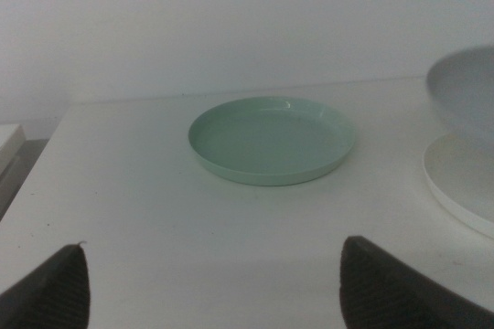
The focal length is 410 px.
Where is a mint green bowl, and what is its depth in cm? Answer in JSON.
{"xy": [269, 141], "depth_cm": 48.0}
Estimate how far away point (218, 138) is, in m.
0.495
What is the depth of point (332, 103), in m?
0.555
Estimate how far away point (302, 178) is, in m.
0.400
